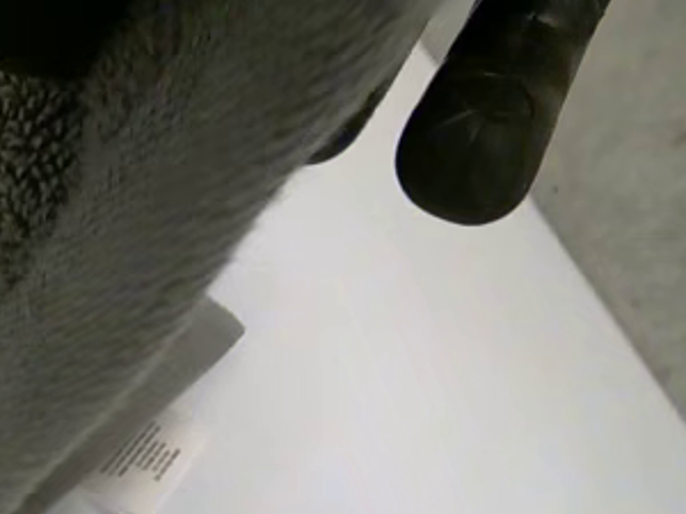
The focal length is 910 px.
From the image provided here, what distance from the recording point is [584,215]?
0.664m

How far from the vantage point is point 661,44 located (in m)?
0.611

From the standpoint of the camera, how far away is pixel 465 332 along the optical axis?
524 mm

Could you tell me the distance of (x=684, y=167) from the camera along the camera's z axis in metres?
0.629

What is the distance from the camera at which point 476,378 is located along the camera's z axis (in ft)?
1.673

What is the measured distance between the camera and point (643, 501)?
57.9 cm

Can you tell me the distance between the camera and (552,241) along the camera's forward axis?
0.666 metres

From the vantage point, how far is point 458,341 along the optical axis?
51.6 centimetres

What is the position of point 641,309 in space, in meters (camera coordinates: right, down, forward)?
(0.203, 0.036, 0.670)

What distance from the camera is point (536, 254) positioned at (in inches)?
25.07
